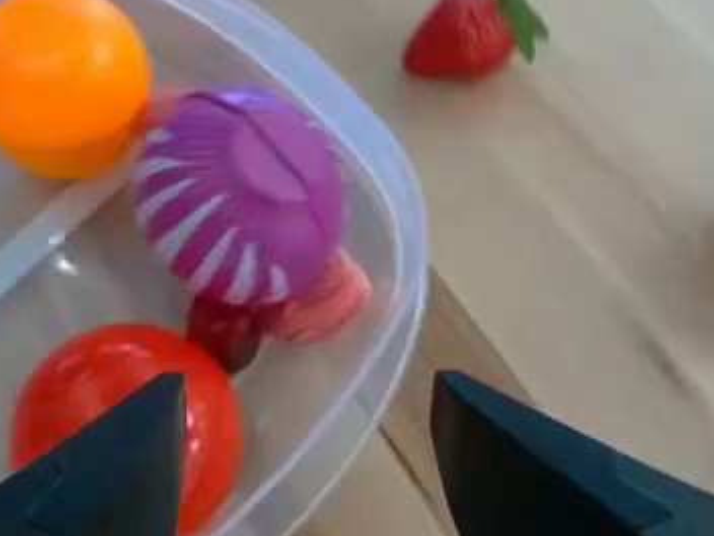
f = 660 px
farther from camera (the orange ball at column 59, row 76 vs the red tomato at column 78, row 380): The orange ball.
closer: point column 5, row 92 or point column 358, row 159: Point column 5, row 92.
straight-line distance the red tomato at column 78, row 380 to the orange ball at column 59, row 76: 0.08 m.
point column 7, row 260 camera depth: 0.20 m.
Euclidean point column 568, row 167–point column 49, row 141: 0.16 m.
farthest of point column 151, row 210 and point column 248, row 429: Point column 248, row 429.
closer to viewer point column 568, row 167 vs point column 49, row 141: Point column 49, row 141.
